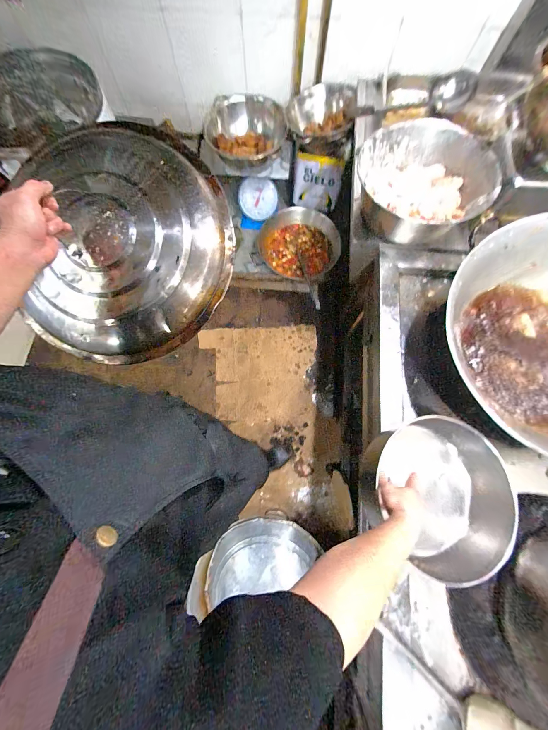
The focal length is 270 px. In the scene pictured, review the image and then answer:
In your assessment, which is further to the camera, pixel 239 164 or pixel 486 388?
pixel 239 164

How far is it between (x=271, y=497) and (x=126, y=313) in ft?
3.733

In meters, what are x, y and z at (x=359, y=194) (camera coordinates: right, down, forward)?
(0.284, -0.569, 0.894)

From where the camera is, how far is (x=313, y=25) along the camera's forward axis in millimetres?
1076

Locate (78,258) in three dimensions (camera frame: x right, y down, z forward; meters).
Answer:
(-0.364, -0.200, 0.502)

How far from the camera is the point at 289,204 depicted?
1.525 metres

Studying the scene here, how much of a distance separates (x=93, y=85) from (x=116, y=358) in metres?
1.281

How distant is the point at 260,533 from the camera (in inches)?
42.99

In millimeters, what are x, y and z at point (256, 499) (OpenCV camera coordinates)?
(-84, 659, 1311)

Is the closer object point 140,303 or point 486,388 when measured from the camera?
point 140,303

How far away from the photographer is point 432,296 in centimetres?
82.4

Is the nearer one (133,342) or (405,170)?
(133,342)

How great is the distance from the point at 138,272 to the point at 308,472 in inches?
46.75

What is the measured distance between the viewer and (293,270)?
4.639ft

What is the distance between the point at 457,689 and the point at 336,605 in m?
0.564

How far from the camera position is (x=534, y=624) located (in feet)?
1.526

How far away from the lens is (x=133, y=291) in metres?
0.510

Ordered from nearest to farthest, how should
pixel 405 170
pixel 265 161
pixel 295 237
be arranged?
1. pixel 405 170
2. pixel 265 161
3. pixel 295 237

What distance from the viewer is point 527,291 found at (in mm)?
715

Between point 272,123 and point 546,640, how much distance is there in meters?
1.896

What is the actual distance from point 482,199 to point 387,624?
1058 millimetres

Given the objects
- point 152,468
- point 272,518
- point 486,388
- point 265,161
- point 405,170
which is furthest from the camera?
point 265,161

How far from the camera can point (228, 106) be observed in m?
1.308
